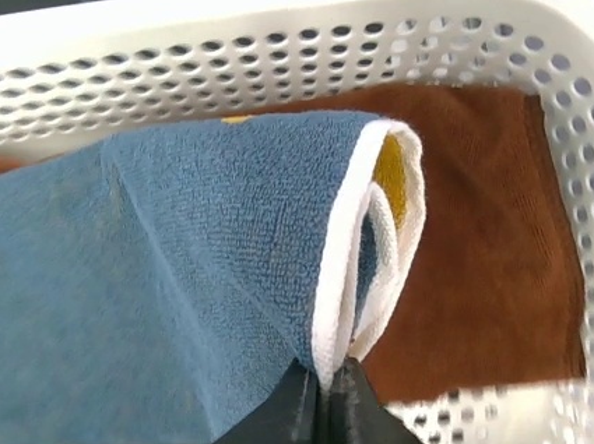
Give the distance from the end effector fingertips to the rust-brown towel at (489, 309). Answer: Around 124 millimeters, I'd say.
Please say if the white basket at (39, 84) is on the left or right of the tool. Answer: Left, I think.
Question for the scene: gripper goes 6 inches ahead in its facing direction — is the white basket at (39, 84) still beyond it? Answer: Nope.
